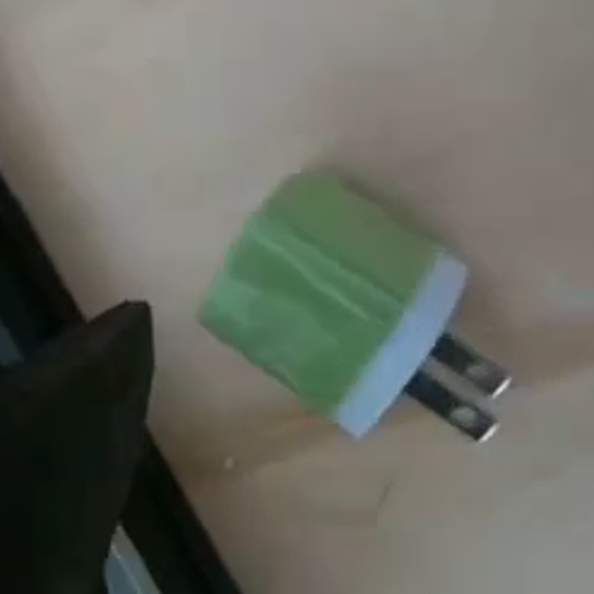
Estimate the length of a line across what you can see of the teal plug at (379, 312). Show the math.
Physical span ≈ 3.0 cm
Opposite edges: (313, 408), (431, 238)
Span in pixels = √((431 − 313)² + (408 − 238)²) = 207 px
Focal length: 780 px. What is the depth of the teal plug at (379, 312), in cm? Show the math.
Distance from the camera = focal length × physical span / span in pixels = 780 × 3.0 / 207 = 11.3 cm
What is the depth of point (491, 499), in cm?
13.9
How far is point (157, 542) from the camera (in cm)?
14.6
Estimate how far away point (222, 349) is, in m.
0.146
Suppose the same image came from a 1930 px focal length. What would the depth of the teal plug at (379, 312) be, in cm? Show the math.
Distance from the camera = focal length × physical span / span in pixels = 1930 × 3.0 / 207 = 28.0 cm
